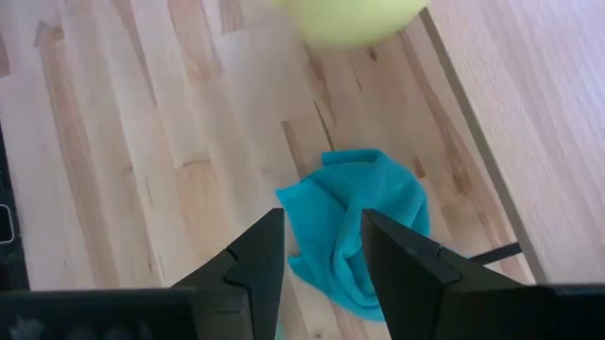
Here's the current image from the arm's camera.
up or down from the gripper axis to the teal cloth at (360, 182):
Down
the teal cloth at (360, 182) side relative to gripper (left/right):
Right
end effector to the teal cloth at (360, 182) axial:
16.3 centimeters
